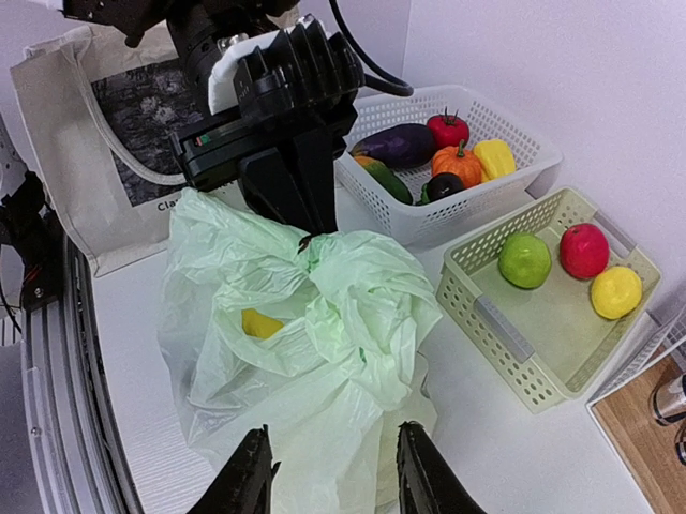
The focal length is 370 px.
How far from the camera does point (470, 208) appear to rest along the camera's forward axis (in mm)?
460

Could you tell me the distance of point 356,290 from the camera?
14.6cm

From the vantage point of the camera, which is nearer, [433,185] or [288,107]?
[288,107]

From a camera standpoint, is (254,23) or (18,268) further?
(18,268)

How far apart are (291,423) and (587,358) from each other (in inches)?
15.58

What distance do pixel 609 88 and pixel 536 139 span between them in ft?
0.523

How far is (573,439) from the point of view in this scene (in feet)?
1.057

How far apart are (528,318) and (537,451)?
0.561ft

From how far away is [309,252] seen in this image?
16.1 cm

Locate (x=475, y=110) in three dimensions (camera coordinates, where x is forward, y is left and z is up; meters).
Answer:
(0.622, -0.263, 0.277)

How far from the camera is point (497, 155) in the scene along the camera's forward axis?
1.774 ft

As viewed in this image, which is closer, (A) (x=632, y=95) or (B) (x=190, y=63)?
(B) (x=190, y=63)

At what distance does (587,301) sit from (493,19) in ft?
1.632

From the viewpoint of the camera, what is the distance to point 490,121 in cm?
60.1

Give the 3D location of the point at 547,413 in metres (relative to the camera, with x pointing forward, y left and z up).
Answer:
(0.345, -0.240, -0.177)

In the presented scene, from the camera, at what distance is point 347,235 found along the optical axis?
0.529 feet

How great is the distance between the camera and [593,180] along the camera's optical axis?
0.488m

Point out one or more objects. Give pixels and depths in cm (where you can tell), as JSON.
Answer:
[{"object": "green basket", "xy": [503, 332], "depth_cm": 32.9}, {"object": "white basket", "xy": [472, 208]}]
